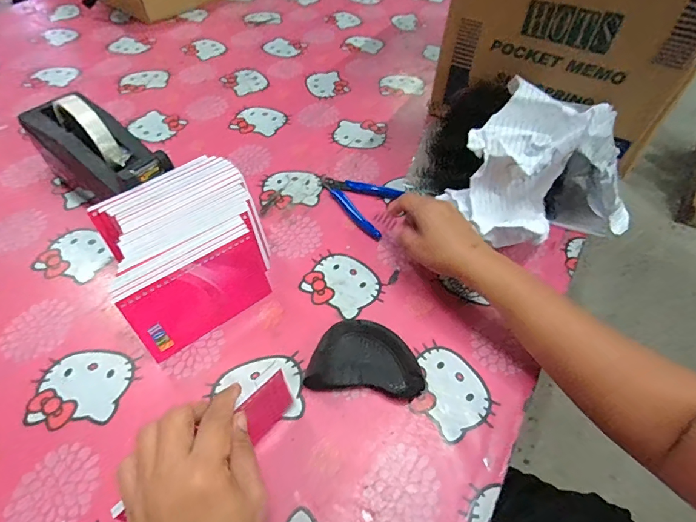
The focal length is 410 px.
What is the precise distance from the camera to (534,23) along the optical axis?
1.651 feet

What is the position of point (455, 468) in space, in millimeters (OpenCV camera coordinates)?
(90, 174, 343)

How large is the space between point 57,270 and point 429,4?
92.9 centimetres

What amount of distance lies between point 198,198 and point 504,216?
32.5 cm

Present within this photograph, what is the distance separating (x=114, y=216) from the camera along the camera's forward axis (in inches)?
15.72

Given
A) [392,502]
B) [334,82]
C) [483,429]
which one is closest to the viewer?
[392,502]

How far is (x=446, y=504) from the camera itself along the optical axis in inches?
12.87

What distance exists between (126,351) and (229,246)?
147 mm

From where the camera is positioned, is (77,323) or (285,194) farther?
(285,194)

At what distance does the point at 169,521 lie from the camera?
0.219 m

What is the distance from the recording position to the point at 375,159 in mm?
588

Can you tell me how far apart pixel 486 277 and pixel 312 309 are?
0.584ft

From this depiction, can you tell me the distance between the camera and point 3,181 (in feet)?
1.769

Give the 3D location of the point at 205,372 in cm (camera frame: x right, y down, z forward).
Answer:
(-13.5, 10.6, 38.7)

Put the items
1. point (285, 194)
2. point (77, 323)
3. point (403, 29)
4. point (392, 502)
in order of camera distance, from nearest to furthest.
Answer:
point (392, 502), point (77, 323), point (285, 194), point (403, 29)

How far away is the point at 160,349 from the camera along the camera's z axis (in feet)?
1.269

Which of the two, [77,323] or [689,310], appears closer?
[77,323]

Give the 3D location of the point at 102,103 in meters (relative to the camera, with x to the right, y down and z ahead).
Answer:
(-0.393, -0.252, 0.654)

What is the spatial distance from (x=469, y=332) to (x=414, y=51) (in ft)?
2.025

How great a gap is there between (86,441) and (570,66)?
659mm

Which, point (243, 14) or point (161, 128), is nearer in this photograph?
point (161, 128)

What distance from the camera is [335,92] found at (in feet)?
2.283

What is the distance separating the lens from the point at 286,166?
1.886 ft
